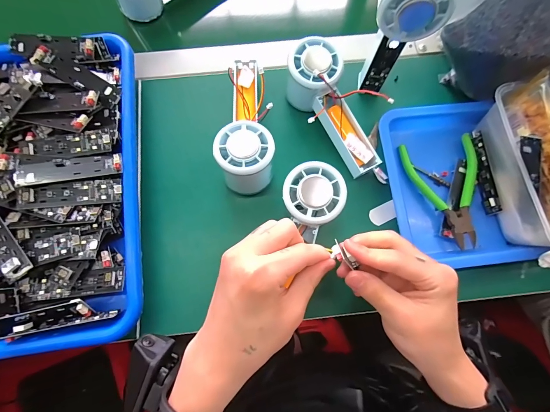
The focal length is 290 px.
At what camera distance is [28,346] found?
0.254m

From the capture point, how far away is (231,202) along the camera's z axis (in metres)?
0.328

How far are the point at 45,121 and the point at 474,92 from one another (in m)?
0.458

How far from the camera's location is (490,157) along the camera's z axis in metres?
0.307

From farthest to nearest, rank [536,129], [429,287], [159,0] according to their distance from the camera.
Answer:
[159,0], [536,129], [429,287]

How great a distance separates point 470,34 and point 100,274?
0.414 metres

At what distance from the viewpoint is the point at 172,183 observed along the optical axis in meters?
0.324

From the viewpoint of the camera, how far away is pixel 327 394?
0.394 m

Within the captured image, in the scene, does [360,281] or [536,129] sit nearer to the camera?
[360,281]

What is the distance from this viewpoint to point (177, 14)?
0.428 metres

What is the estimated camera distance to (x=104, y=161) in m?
0.292

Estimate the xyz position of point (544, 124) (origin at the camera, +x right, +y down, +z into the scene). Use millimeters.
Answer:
(238, -72, 257)

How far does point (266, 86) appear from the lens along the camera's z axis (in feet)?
1.161

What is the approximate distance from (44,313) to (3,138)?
0.191 m

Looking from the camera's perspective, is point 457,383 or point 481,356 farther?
point 481,356

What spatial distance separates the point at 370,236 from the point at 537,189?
15.6cm

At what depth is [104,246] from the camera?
28.3cm

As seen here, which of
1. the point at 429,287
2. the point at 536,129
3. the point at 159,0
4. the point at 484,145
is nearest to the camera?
the point at 429,287

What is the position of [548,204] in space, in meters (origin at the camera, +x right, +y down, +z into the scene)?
(0.245, -0.002, 0.260)

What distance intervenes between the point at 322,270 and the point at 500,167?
22.2 cm

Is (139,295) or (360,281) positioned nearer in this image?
(360,281)

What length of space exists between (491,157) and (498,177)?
0.074 ft

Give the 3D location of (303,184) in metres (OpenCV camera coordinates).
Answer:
(0.026, -0.020, 0.267)
